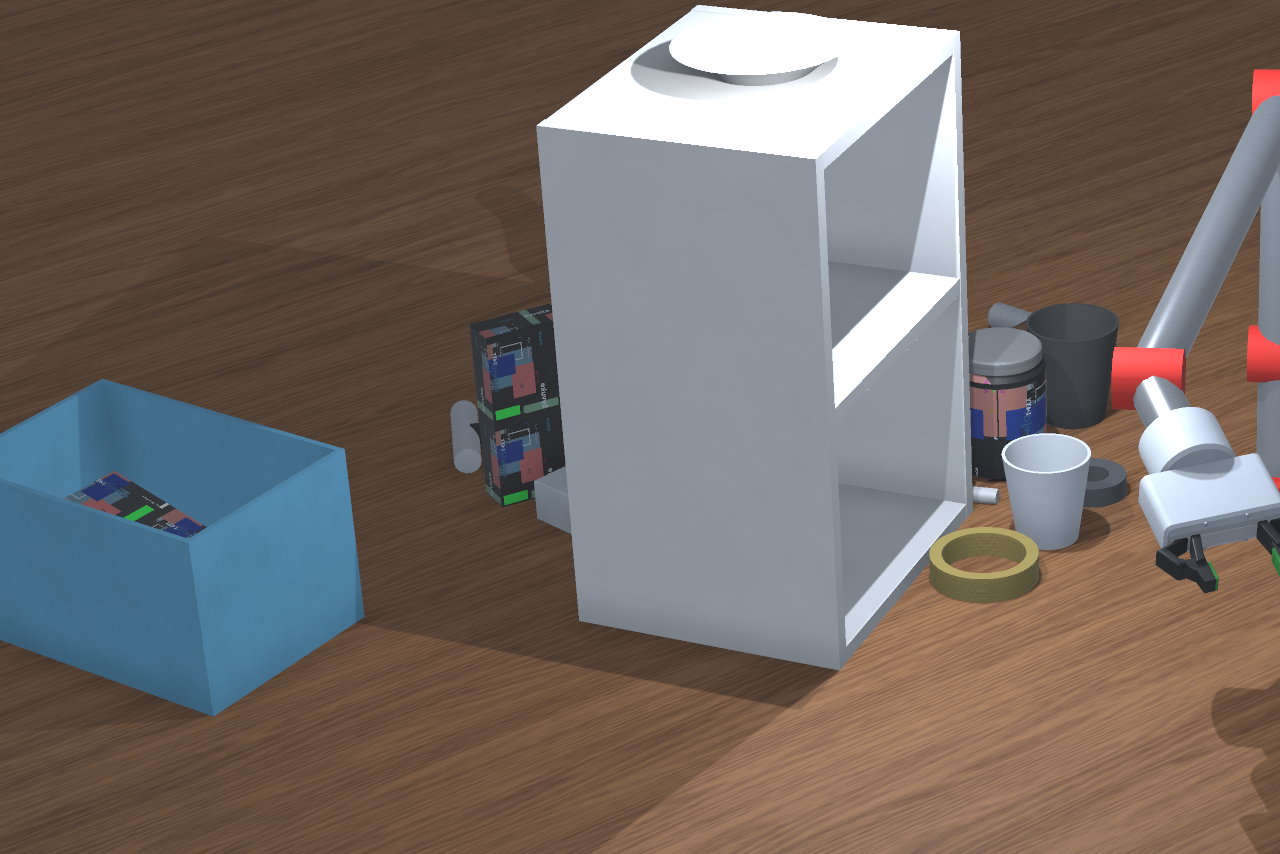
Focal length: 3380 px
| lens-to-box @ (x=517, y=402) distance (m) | 3.19 |
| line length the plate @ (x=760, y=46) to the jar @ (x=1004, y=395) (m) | 0.44 |
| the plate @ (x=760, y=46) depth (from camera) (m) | 2.93 |
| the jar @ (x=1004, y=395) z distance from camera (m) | 3.16 |
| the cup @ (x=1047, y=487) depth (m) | 3.04 |
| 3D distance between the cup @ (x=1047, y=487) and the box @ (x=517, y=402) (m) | 0.51 |
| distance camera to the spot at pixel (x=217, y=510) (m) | 3.11 |
